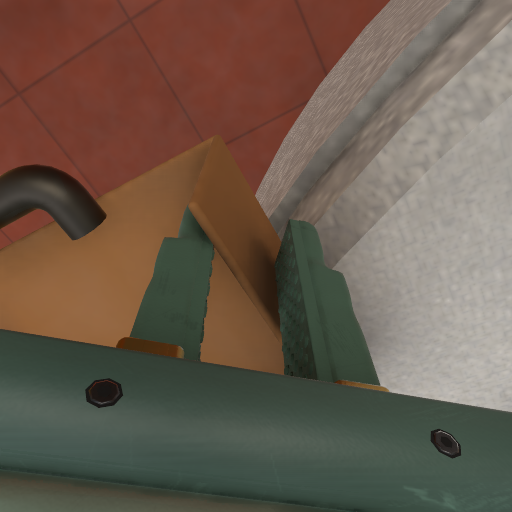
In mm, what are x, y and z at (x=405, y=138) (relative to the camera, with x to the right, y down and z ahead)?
(62, -49, 177)

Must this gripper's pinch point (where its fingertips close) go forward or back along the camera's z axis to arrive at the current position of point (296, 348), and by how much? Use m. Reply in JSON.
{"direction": "back", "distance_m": 0.047}

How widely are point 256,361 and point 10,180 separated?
5.73 inches

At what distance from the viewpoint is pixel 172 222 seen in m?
0.181

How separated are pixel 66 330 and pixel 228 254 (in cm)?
13.7

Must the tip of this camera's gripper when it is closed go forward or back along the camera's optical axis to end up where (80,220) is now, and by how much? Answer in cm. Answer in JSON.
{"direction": "back", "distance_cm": 1.9}

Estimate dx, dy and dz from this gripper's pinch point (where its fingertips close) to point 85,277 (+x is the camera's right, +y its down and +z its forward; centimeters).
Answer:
(-7.7, 1.8, 4.6)

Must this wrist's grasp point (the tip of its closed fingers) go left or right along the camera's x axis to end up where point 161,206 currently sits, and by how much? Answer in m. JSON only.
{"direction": "left", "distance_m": 0.036}

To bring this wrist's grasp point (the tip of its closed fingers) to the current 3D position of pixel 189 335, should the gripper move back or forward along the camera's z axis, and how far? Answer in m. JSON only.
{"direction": "back", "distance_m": 0.064}

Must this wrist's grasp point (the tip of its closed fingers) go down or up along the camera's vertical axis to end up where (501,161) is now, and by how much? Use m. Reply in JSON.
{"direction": "up", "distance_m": 0.030}

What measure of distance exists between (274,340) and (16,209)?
0.132 m

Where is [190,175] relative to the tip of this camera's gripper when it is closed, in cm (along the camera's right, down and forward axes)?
(-2.3, -2.4, 1.6)

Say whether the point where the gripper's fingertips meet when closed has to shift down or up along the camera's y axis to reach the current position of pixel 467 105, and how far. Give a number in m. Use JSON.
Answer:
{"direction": "up", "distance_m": 0.050}

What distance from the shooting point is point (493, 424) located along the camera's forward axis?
7.0 cm

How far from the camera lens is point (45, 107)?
93.2cm

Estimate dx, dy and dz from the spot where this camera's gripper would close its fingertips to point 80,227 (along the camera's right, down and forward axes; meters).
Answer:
(-0.053, -0.001, -0.019)

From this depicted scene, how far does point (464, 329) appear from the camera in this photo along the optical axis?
0.716ft

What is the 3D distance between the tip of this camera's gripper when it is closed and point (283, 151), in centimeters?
24.8

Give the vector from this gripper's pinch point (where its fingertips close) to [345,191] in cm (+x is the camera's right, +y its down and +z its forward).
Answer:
(4.4, -2.2, 4.2)

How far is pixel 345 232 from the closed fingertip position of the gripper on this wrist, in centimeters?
6.1
